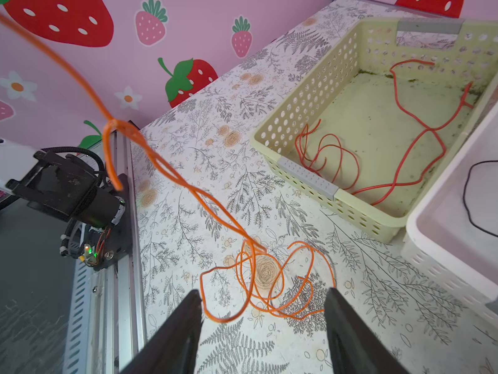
Is the white basket at (494, 271) inside 20 centimeters of the manipulator's finger tips? (Y/N)
N.
How far off is the floral table cover at (433, 334) from the fingertips in each gripper direction? Give it in cm. Number only. Count right and up and forward as positive.
+16.3, -12.2, +5.2
